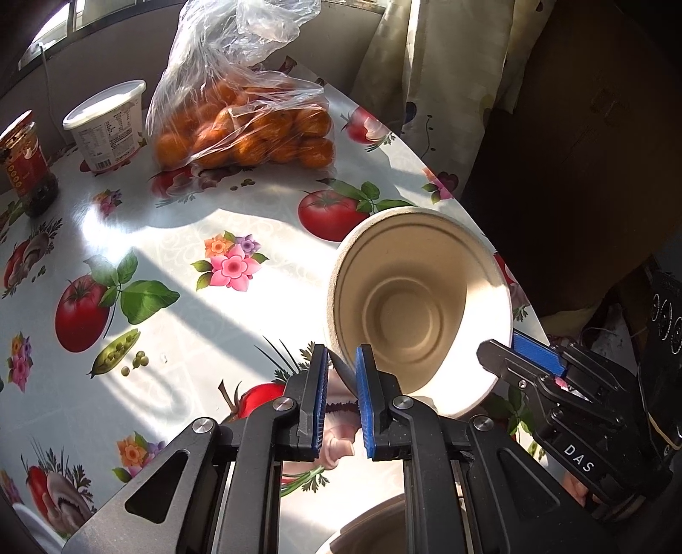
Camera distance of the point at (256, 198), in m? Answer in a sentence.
Looking through the camera, the point at (256, 198) is about 0.226 metres away.
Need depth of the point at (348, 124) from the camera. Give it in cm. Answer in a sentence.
The point at (348, 124) is at a depth of 30.5 centimetres.
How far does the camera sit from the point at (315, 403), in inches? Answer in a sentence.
Measured from the camera, the point at (315, 403) is 3.2 inches away.
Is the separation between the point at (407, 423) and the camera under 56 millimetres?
no
